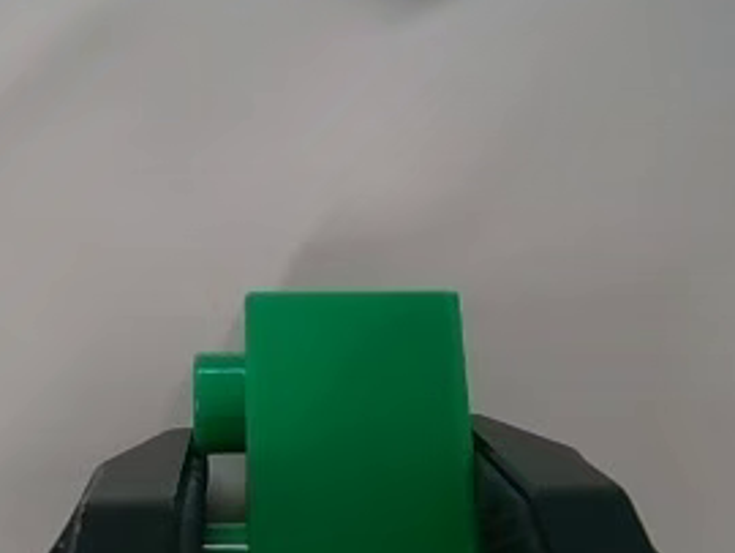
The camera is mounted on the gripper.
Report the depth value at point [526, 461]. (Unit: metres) ~0.082m
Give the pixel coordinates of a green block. [355, 472]
